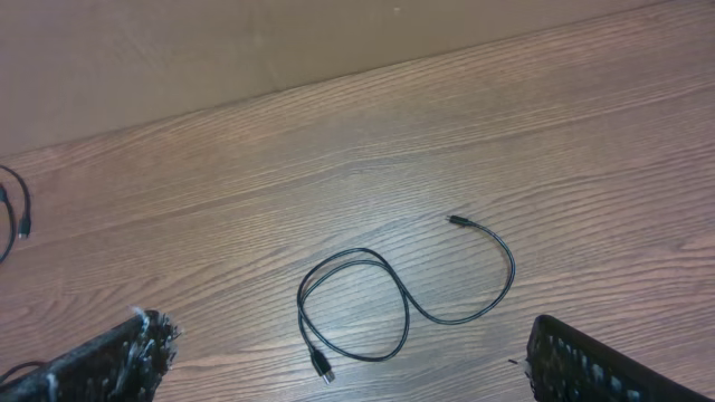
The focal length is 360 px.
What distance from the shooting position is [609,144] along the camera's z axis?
518 mm

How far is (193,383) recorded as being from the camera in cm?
45.8

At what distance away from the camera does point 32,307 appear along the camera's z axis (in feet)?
1.660

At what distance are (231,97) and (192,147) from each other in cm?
10.1

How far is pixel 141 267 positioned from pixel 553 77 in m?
0.679

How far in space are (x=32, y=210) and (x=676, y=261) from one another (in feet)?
3.011

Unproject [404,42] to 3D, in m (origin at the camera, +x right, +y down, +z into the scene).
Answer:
(0.077, -0.239, 0.550)

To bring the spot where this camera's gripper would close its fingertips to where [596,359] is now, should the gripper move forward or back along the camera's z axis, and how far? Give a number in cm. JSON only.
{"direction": "back", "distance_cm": 2.5}

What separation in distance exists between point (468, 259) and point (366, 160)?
0.201 meters

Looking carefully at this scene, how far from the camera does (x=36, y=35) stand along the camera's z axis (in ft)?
1.346

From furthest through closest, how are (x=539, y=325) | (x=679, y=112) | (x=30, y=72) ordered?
1. (x=679, y=112)
2. (x=30, y=72)
3. (x=539, y=325)

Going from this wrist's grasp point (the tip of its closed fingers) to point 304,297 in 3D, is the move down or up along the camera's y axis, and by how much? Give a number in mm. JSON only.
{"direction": "down", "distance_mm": 96}

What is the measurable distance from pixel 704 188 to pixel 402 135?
16.30 inches

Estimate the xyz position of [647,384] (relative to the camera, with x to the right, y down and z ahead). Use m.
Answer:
(0.049, 0.031, 0.060)

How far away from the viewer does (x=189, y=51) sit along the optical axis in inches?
18.89

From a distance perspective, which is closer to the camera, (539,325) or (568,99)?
(539,325)

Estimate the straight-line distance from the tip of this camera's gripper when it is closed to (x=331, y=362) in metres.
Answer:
0.399

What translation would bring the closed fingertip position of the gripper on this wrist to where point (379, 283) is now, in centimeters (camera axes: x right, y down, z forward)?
(3.3, 7.6, 38.6)

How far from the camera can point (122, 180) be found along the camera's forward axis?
56.0cm

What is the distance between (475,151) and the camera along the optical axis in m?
0.531

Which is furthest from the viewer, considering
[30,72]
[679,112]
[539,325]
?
[679,112]

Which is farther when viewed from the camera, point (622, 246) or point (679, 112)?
point (679, 112)

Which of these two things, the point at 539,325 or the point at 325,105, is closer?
the point at 539,325

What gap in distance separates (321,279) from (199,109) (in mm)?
344

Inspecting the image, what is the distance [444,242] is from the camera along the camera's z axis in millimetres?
492

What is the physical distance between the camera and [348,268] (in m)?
0.490

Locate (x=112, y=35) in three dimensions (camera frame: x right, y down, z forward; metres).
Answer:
(-0.290, -0.197, 0.430)
